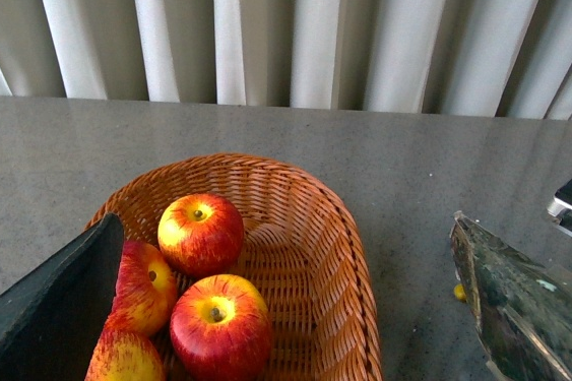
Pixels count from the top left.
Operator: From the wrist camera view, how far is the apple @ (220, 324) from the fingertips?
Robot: approximately 7.3 inches
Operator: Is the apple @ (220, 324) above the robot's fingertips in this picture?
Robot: no
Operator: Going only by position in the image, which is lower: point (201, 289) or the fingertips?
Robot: point (201, 289)
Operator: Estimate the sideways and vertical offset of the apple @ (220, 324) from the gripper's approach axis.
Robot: left by 1.0 inches, then down by 6.3 inches
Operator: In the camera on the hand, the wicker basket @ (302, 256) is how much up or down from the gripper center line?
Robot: down by 8.6 inches
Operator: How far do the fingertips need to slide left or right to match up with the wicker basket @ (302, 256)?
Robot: right by 1.8 inches
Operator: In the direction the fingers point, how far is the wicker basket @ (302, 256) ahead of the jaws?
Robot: approximately 8.0 inches
